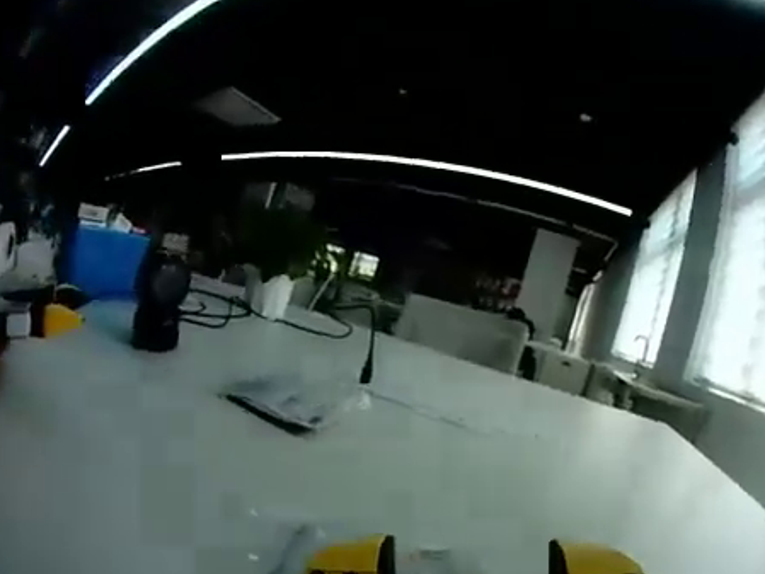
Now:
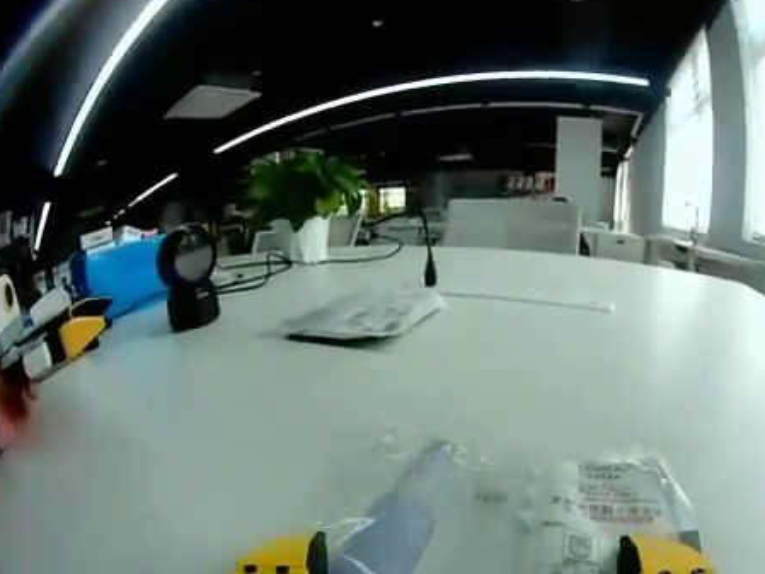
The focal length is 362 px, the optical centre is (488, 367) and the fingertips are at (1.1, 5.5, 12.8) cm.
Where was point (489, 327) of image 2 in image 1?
[402, 440]
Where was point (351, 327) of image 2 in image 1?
[283, 409]
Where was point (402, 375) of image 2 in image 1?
[315, 467]
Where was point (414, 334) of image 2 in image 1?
[336, 430]
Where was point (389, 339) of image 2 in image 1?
[311, 431]
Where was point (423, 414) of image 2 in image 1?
[321, 507]
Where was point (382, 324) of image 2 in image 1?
[309, 415]
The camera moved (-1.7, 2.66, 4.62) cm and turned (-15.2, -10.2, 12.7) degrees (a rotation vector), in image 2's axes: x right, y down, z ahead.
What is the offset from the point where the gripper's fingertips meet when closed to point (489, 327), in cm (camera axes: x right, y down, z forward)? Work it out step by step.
In image 1: (402, 440)
Lens distortion: too large to triangulate
Depth by eye ≈ 35.4 cm
Right of the camera = (x - centre x) × depth / focal length = (489 - 488) × 35.4 / 362 = 0.1 cm
Down from the camera = (y - centre y) × depth / focal length = (327 - 367) × 35.4 / 362 = -3.9 cm
Offset = (right, down, depth) - fingertips = (0.1, -3.9, 35.4) - (1.1, 5.5, 12.8) = (-1.0, -9.4, 22.6) cm
Would the fingertips close on that exact spot? no
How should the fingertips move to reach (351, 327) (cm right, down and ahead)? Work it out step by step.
In image 1: (283, 409)
Lens distortion: too large to triangulate
Depth by eye ≈ 31.2 cm
Right of the camera ≈ -12.5 cm
Down from the camera ≈ -3.6 cm
Offset = (right, down, depth) - fingertips = (-12.5, -3.6, 31.2) - (1.1, 5.5, 12.8) = (-13.6, -9.1, 18.4) cm
Would the fingertips close on that exact spot? no
